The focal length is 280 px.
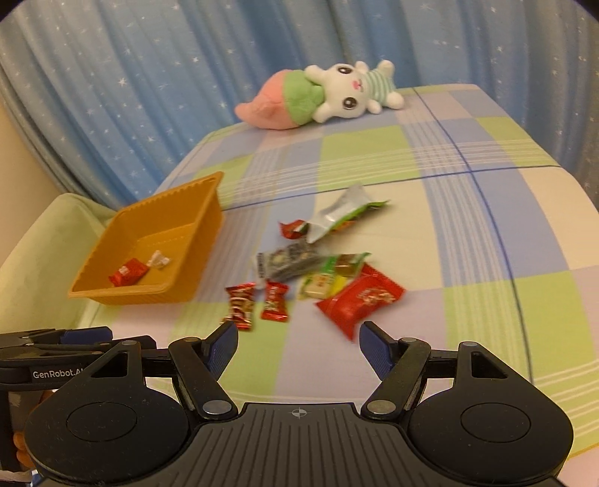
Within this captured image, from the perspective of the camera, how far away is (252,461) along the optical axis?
41 millimetres

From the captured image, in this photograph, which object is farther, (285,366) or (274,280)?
(274,280)

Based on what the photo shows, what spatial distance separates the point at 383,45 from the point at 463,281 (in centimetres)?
70.1

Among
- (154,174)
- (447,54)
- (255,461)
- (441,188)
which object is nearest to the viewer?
(255,461)

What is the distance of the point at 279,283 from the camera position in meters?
0.300

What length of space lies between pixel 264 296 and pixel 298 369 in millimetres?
96

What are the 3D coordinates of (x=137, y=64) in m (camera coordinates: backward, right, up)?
(-0.654, -0.542, 0.657)

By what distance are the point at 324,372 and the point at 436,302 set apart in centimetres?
11.7

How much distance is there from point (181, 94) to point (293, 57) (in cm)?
38.2

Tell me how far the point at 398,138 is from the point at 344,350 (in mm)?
366

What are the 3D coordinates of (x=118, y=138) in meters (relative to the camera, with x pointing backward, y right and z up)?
(-0.941, -0.776, 0.519)

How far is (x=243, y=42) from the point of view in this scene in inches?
24.08

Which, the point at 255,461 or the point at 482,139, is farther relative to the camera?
the point at 482,139

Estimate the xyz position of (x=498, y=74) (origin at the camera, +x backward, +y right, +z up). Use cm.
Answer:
(-53.1, 59.4, 55.0)

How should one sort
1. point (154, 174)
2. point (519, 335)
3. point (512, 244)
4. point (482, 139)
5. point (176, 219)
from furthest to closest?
point (154, 174), point (176, 219), point (482, 139), point (512, 244), point (519, 335)

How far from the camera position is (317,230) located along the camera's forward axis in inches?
11.77

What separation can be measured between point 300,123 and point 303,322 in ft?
1.466

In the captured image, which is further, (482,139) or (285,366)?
(482,139)

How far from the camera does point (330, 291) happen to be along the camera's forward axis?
0.271 meters

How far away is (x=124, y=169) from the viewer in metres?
1.047

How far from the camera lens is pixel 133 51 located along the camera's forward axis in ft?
2.010

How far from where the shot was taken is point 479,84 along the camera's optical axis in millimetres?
564

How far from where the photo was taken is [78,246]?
3.393 feet
